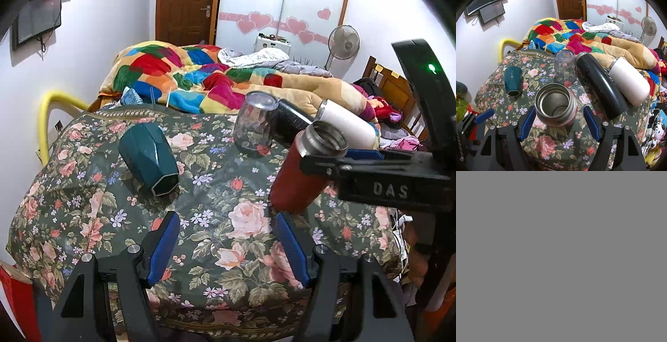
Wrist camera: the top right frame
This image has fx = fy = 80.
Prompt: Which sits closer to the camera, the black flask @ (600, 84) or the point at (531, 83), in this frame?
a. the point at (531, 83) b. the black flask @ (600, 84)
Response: b.

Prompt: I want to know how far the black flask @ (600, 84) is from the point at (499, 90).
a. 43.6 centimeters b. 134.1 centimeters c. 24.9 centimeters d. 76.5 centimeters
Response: a.

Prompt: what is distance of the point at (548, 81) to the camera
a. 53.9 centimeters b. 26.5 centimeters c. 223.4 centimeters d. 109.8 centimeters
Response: b.

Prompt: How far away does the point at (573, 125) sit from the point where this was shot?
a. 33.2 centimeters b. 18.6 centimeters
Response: b.

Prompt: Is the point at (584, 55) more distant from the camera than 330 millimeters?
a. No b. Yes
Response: a.

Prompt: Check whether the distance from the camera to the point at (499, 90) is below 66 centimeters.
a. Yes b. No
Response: a.

